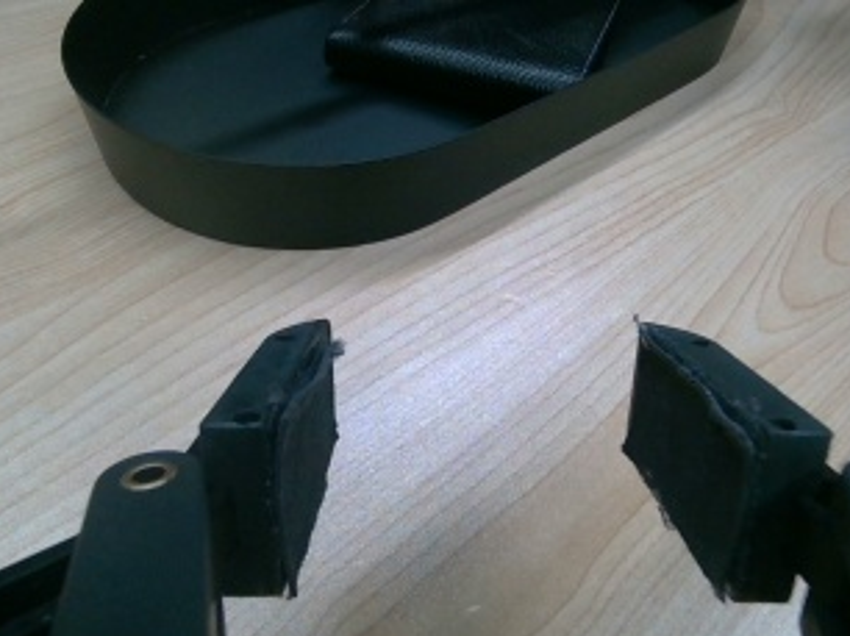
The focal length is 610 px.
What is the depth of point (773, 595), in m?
0.073
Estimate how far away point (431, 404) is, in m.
0.151
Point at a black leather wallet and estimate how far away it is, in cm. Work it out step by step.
Pixel: (484, 51)
Endpoints: (326, 52), (601, 52)
Apparent size = 601 − 326 = 275 px
True size ≈ 10.3 cm
Depth = focal length × true size ÷ apparent size = 610 × 10.3 ÷ 275 = 22.8 cm
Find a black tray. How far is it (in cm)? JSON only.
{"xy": [370, 176], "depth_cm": 16.6}
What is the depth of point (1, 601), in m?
0.058
